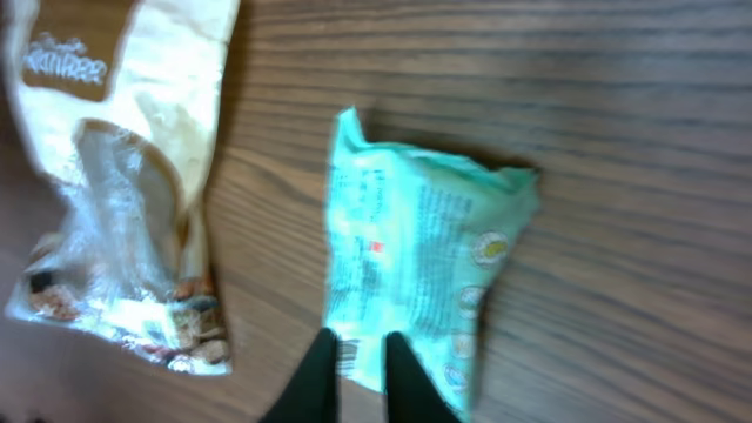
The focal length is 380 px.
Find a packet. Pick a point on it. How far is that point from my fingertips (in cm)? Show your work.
Where the fingertips would meet: pixel (372, 349), depth ≈ 9.5 cm
Packet: pixel (429, 215), depth ≈ 12.6 cm
Forward = object depth - fingertip depth = 12.6 - 9.5 = 3.1 cm
Right of the fingertips ≈ 1.9 cm
Down from the fingertips ≈ -3.3 cm
Distance = √(forward² + right² + down²) = √(3.1² + 1.9² + (-3.3)²) = 4.9 cm
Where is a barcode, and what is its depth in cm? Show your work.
Position in the image: (348, 350)
Edges: (344, 376), (350, 340)
Apparent size = √((350 - 344)² + (376 - 340)²) = 36 px
Physical size ≈ 1.4 cm
Depth = focal length × physical size / apparent size = 380 × 1.4 / 36 = 14.8 cm
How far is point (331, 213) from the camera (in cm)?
15.1
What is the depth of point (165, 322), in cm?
21.0
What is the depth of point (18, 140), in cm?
29.1
